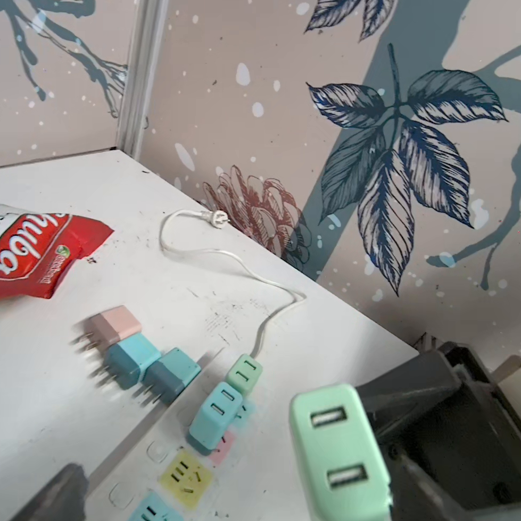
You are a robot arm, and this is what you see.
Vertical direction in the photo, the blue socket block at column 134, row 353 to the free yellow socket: down.
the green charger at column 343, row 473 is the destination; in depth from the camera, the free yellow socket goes closer
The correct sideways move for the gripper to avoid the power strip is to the right.
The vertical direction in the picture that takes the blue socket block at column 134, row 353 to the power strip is down.
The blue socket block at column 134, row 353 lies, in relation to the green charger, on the left side of it in the image.
